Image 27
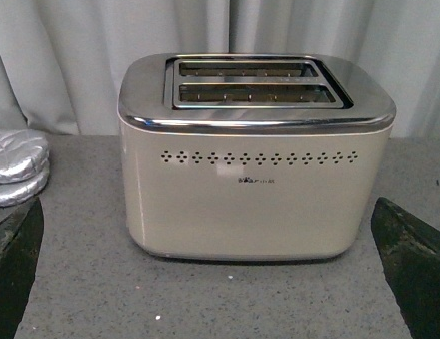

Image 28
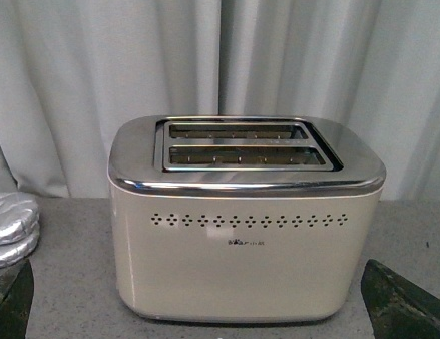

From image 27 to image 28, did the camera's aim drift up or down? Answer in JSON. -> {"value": "up"}
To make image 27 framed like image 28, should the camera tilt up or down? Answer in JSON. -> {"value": "up"}
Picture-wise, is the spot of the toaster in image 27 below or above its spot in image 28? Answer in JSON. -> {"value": "above"}
